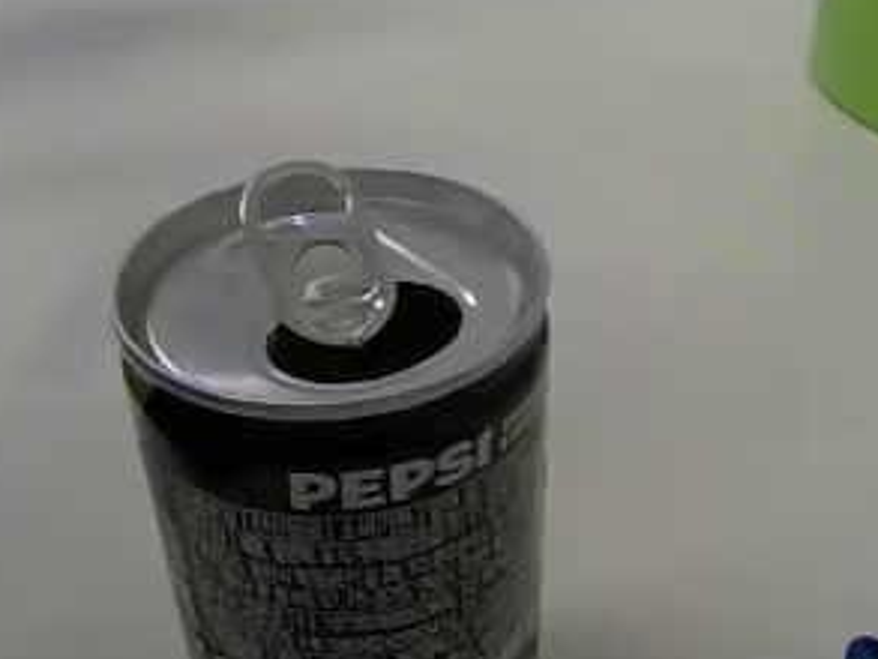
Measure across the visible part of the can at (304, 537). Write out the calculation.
Real size ≈ 4.8 cm
Edges: (163, 537), (540, 537)
Apparent size = 540 - 163 = 377 px
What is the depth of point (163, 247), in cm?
14.7
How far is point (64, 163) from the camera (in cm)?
39.2
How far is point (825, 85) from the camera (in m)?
0.407
